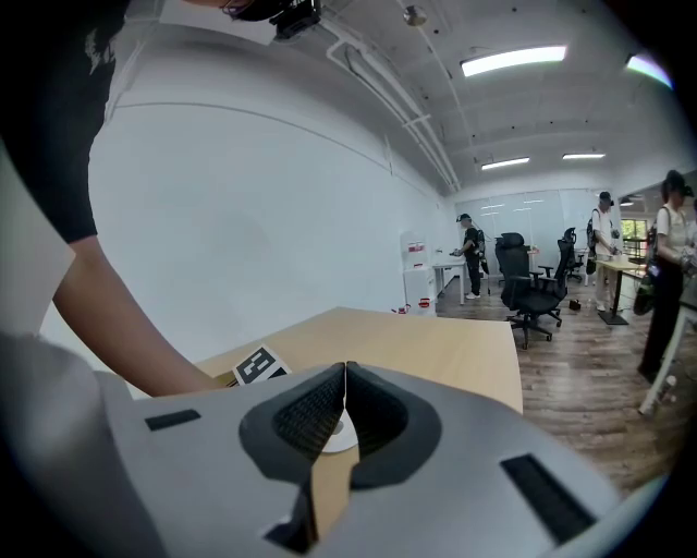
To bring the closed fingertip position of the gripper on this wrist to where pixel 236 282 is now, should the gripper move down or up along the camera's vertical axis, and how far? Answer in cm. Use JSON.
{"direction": "up", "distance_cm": 4.6}

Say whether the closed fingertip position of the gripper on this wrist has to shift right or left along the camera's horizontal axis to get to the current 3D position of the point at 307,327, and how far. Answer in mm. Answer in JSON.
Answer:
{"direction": "left", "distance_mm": 208}

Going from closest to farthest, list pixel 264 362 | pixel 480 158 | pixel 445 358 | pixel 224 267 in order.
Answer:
pixel 264 362
pixel 445 358
pixel 224 267
pixel 480 158

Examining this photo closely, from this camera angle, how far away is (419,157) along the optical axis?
9.045ft

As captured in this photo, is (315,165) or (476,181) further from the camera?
(476,181)

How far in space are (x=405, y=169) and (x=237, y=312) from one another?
9.084 feet

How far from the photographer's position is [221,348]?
628mm

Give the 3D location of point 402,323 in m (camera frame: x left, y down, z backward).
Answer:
(-0.257, 0.196, -0.738)

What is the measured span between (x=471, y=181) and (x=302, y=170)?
4778 millimetres

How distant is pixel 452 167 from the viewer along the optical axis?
2660 millimetres

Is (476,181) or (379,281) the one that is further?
(476,181)

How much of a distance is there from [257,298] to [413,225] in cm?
220.3

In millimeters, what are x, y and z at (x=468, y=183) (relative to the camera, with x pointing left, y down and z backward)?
(-3256, -2631, -3444)

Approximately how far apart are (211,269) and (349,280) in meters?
0.89

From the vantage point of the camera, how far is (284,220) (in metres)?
0.87

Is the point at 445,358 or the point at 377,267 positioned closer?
the point at 445,358

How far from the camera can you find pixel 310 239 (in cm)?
100.3

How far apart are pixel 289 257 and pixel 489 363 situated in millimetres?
983

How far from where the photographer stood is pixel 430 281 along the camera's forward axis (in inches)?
72.89

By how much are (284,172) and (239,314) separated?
0.84m

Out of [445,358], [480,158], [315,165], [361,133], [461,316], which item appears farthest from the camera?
[480,158]

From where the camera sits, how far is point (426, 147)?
1993mm

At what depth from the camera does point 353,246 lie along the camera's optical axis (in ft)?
4.23

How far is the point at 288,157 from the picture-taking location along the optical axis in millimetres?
862

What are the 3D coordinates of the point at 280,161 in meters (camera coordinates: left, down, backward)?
(0.408, -0.727, -0.829)

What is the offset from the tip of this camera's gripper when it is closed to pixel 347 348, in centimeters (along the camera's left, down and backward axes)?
(-0.8, 20.2, -49.4)

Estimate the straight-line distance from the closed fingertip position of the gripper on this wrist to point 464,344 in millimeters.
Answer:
556
